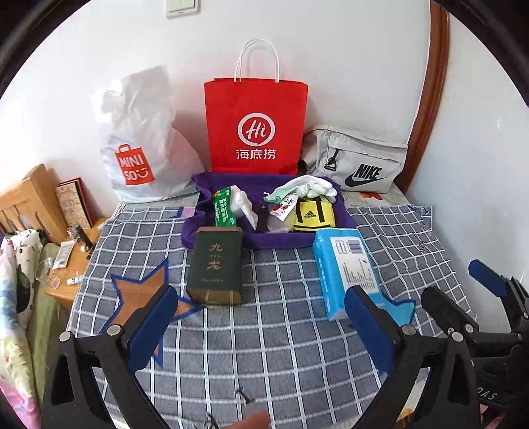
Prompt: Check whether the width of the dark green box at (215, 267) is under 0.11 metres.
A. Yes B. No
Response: A

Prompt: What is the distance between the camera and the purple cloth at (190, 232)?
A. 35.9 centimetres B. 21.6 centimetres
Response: A

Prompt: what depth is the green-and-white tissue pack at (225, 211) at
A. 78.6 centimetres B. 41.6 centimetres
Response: B

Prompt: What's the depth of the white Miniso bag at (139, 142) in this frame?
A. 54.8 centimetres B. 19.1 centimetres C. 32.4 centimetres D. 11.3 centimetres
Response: C

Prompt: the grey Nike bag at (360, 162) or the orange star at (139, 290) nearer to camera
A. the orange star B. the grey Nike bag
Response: A

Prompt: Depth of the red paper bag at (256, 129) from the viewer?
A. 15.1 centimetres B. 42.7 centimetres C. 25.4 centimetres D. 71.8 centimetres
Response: B

